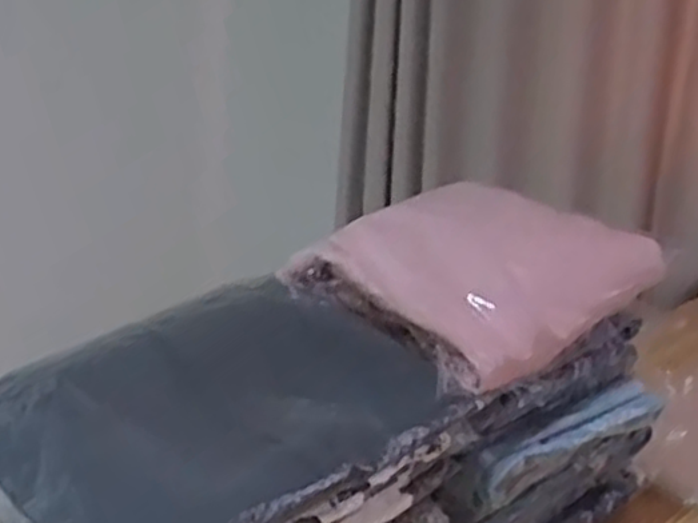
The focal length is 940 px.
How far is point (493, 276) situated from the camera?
0.70 metres

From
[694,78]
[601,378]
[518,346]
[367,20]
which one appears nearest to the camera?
[518,346]

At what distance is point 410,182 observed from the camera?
6.266 feet

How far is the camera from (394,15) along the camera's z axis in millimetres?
1819

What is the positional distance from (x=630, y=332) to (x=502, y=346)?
0.603 ft

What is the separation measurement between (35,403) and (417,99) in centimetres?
136.3

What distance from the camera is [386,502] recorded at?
2.084 feet

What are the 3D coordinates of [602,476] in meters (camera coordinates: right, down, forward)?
(0.221, 0.187, 0.815)

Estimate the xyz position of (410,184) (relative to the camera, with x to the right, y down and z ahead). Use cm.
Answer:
(12.5, -15.6, 190.8)

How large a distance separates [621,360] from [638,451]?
0.382ft

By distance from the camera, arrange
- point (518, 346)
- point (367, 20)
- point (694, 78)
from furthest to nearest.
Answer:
1. point (367, 20)
2. point (694, 78)
3. point (518, 346)

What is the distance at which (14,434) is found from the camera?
554mm

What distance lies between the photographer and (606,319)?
29.90 inches

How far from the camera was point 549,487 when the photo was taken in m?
0.74

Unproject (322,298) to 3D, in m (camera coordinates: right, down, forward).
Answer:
(-0.021, 0.029, 0.737)

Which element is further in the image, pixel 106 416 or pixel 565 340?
pixel 565 340

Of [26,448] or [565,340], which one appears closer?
[26,448]

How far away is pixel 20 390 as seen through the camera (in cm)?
58.6

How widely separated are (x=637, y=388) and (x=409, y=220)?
237mm

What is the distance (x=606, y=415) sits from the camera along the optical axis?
2.415 feet

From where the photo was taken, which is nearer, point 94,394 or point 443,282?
point 94,394

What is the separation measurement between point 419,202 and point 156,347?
0.27 metres

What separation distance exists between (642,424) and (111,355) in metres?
0.43
